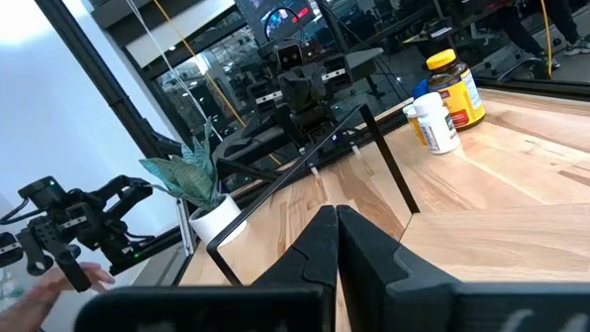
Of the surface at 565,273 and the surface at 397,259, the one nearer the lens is the surface at 397,259.
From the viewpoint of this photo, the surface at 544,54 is 2.477 m away.
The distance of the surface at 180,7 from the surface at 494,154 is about 3.621 m.
